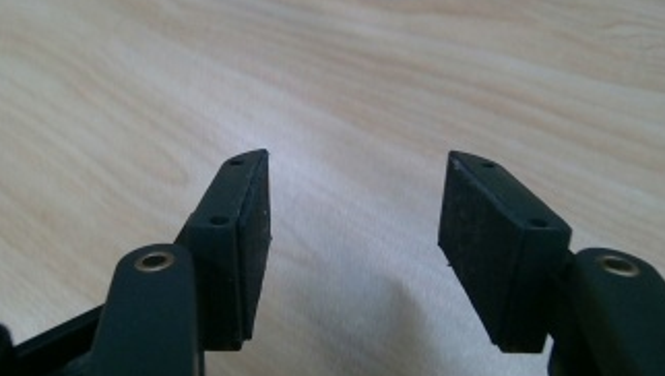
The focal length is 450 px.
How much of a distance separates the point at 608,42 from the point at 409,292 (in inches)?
5.40

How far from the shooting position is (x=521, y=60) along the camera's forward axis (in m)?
0.172

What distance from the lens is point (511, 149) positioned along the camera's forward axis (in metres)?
0.150

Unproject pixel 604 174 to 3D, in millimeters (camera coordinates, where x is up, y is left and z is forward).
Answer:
(4, -87, 146)

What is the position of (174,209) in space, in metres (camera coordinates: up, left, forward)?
(-0.006, 0.047, 0.133)

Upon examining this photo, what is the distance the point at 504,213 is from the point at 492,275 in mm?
12

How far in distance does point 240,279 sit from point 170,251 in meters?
0.012

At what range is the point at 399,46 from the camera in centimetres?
17.4

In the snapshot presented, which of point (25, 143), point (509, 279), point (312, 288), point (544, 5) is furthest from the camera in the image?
point (544, 5)

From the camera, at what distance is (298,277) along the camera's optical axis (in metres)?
0.124

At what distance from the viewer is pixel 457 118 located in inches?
6.14

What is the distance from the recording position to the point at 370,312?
0.392 ft

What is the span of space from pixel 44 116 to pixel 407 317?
135 millimetres

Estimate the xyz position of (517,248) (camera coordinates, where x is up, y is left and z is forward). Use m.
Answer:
(-0.010, -0.029, 0.072)

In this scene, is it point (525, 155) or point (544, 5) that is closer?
point (525, 155)

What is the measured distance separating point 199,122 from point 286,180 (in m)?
0.038

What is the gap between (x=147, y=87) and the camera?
0.518 feet

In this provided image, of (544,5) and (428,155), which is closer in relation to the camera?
(428,155)

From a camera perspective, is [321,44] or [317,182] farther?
[321,44]

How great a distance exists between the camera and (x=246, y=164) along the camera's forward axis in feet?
0.309

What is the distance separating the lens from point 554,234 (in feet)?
0.232

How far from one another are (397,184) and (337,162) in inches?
0.80

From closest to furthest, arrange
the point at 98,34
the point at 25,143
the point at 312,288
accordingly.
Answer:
the point at 312,288
the point at 25,143
the point at 98,34
